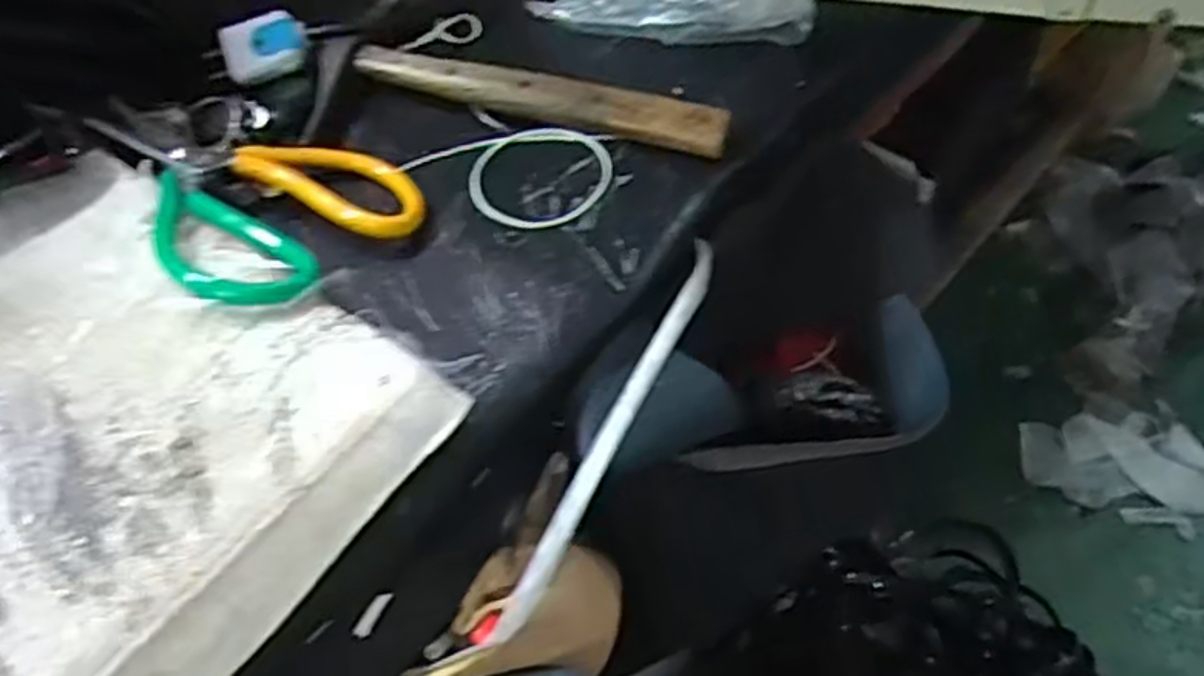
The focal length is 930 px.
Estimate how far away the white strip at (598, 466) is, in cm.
41.4
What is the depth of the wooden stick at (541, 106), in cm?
49.8
